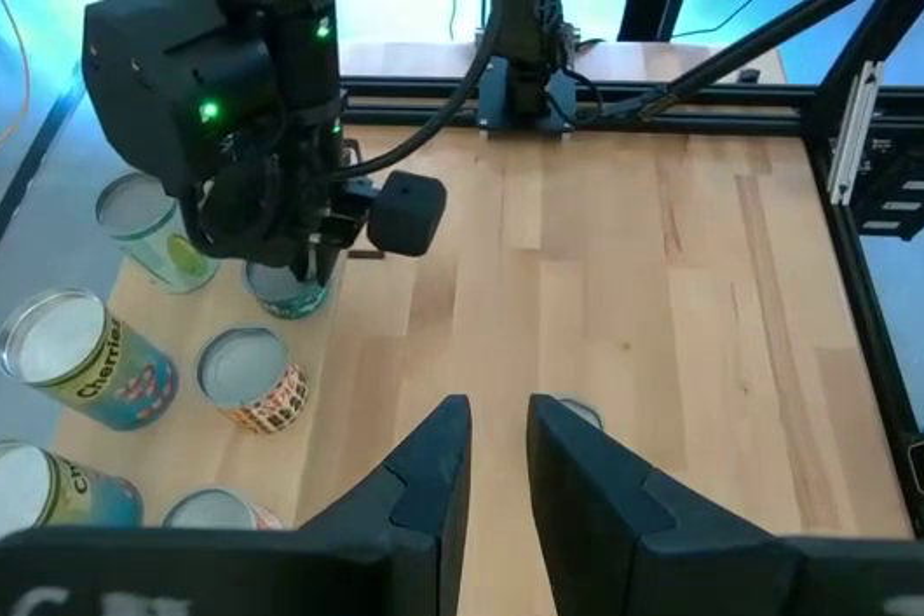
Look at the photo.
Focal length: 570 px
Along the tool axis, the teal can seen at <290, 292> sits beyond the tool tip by 32.3 cm.
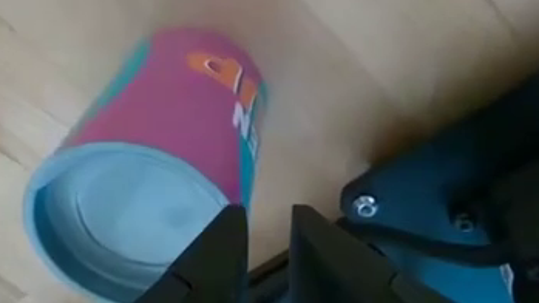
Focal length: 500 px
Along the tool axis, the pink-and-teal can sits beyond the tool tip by 2.5 cm.
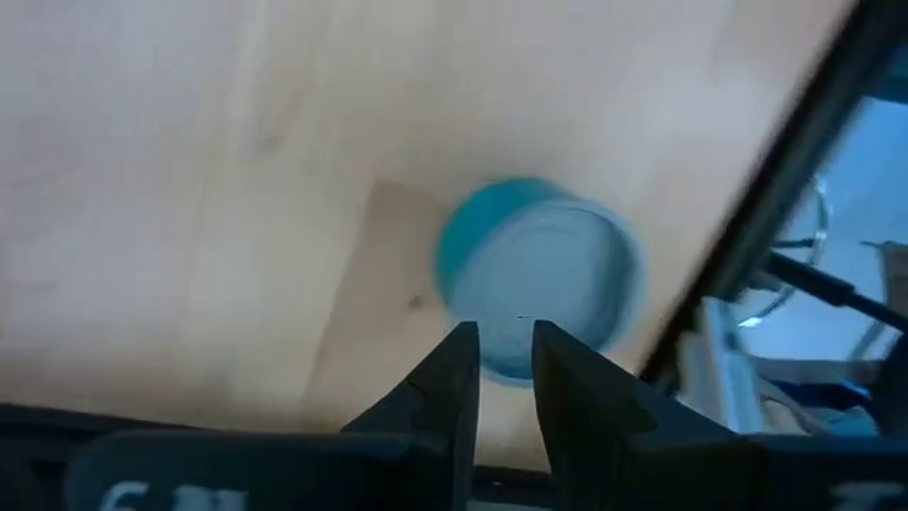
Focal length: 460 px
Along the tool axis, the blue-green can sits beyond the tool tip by 4.1 cm.
